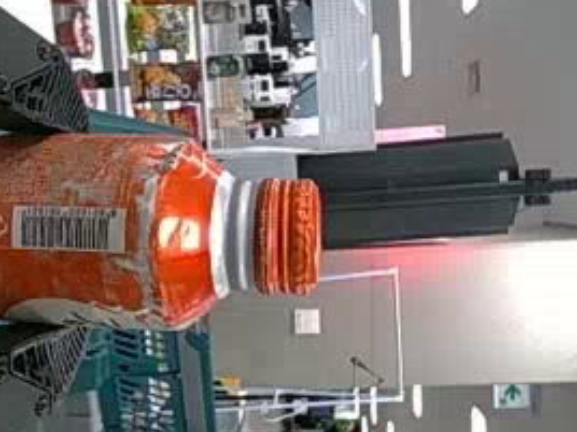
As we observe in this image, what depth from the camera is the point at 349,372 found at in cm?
230.7

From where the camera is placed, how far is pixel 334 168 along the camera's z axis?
1.579 meters

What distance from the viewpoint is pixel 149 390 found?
0.609 metres

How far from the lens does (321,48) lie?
1.621m

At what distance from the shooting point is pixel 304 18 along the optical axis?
659.6 cm

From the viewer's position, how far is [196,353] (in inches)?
23.53

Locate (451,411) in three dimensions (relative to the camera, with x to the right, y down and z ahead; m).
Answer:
(1.629, 1.975, 4.729)

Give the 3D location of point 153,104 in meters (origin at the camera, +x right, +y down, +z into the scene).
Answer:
(-0.462, -0.384, 1.581)

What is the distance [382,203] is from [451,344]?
3.718ft

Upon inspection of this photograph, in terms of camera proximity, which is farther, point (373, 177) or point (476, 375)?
point (476, 375)

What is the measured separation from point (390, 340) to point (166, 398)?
6.024ft

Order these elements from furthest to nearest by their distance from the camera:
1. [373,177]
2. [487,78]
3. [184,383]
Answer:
1. [487,78]
2. [373,177]
3. [184,383]

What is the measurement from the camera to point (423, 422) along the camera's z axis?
17.338ft

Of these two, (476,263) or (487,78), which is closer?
(476,263)

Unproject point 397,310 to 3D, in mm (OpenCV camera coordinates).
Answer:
(503, 443, 2196)

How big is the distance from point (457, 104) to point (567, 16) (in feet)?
4.679

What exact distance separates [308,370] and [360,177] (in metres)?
1.196

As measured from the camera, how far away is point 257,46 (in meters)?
6.185

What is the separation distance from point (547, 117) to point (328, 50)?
6.435 ft

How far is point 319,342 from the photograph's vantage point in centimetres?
230.8

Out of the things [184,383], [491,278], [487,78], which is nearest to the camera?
[184,383]

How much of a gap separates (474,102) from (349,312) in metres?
2.473

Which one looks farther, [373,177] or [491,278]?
[491,278]
